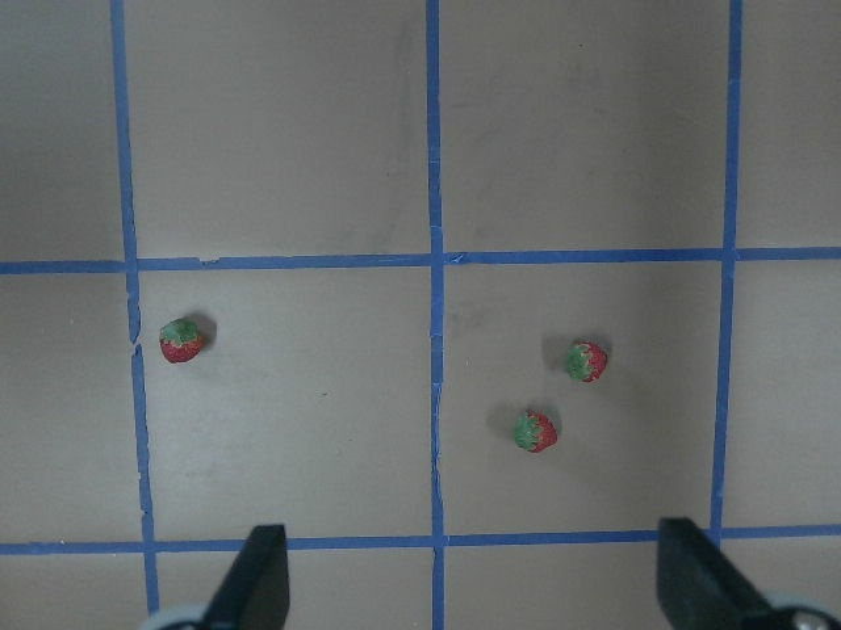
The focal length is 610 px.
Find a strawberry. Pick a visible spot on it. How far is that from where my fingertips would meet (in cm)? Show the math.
Where the fingertips would meet: pixel (468, 536), depth ≈ 16.0 cm
Strawberry: pixel (181, 341), depth ≈ 46.7 cm
Forward = object depth - fingertip depth = 46.7 - 16.0 = 30.7 cm
Right of the fingertips ≈ -19.6 cm
Down from the fingertips ≈ -3.9 cm
Total distance = √(forward² + right² + down²) = √(30.7² + (-19.6)² + (-3.9)²) = 36.6 cm
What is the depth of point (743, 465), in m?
0.52
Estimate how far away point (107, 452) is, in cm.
50.6
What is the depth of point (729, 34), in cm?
47.6
